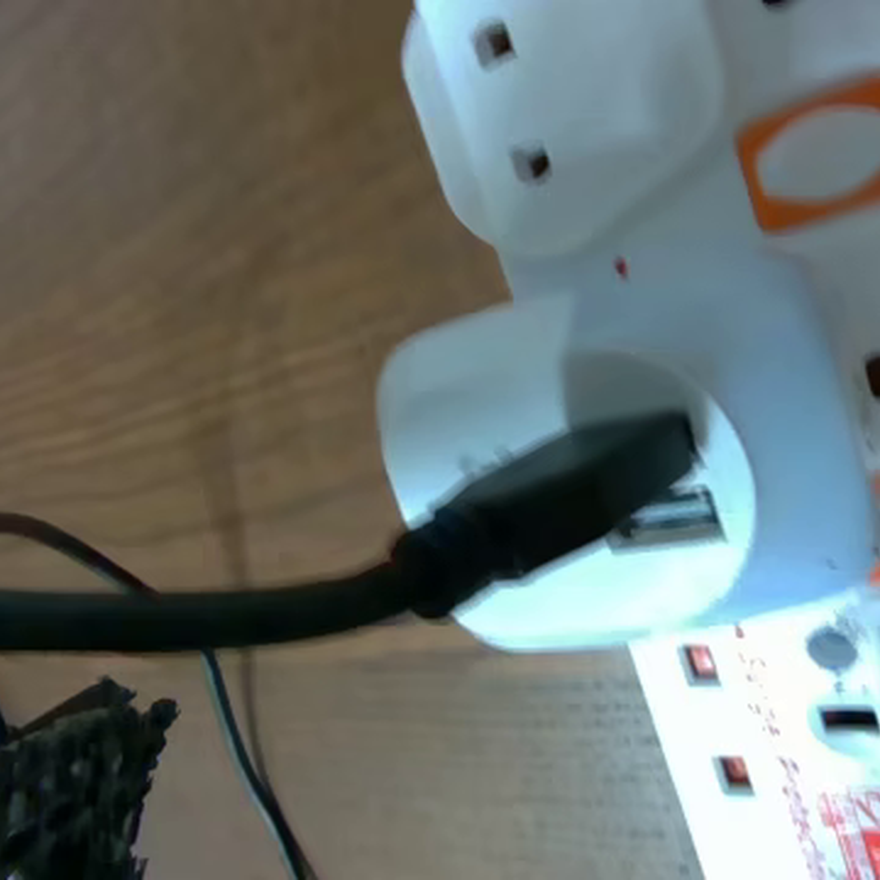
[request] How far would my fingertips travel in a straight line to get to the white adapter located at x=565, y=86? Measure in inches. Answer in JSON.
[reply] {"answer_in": 3.5}
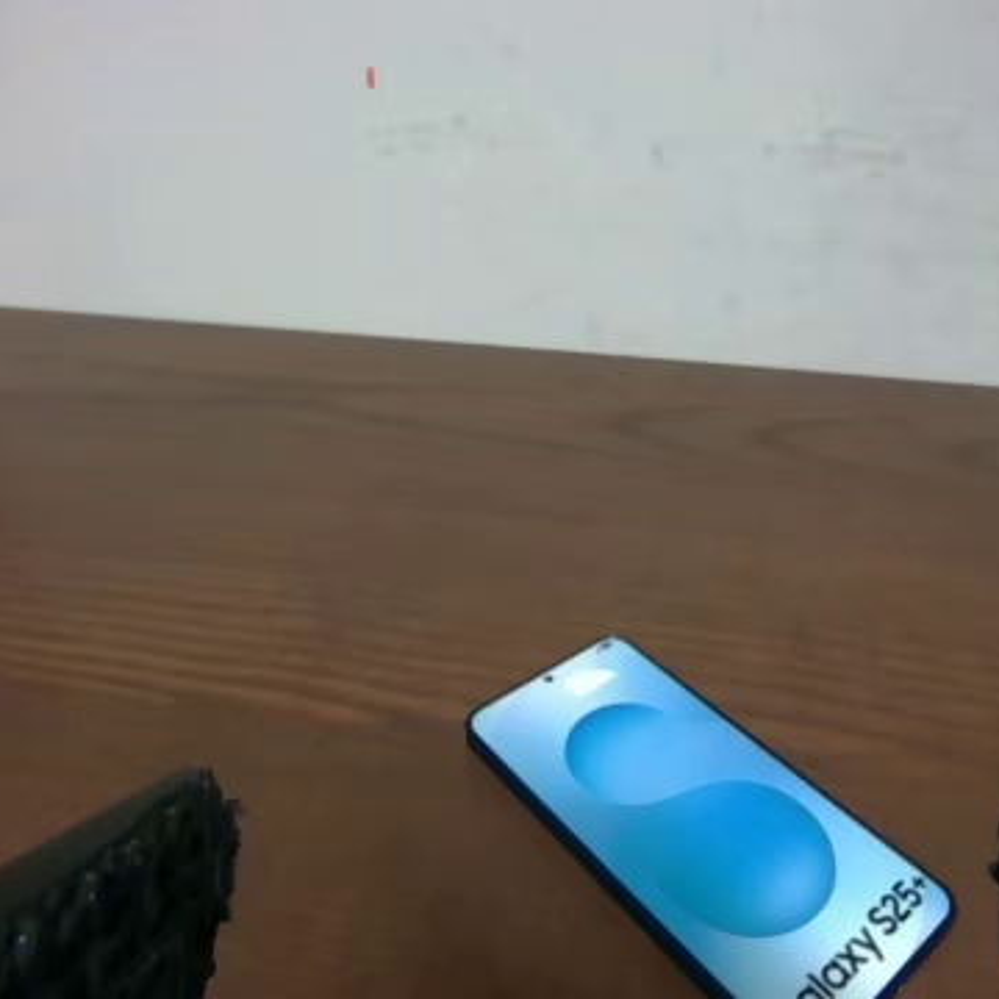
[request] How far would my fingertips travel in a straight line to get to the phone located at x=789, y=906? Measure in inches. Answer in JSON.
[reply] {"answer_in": 7.5}
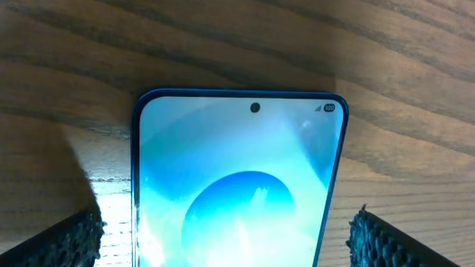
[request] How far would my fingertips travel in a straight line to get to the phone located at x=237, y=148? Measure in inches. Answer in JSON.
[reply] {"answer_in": 1.0}
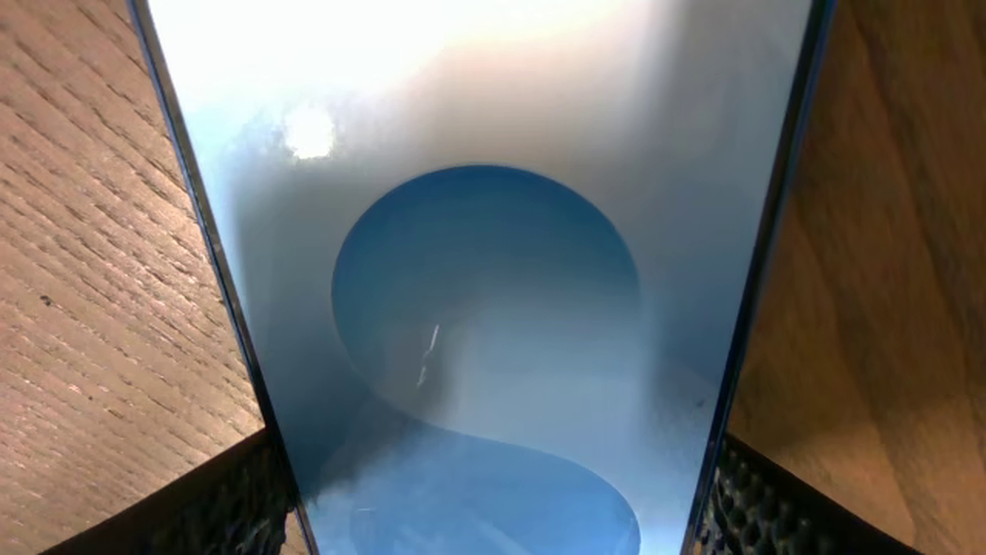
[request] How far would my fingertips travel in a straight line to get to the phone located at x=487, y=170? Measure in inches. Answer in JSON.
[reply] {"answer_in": 2.2}
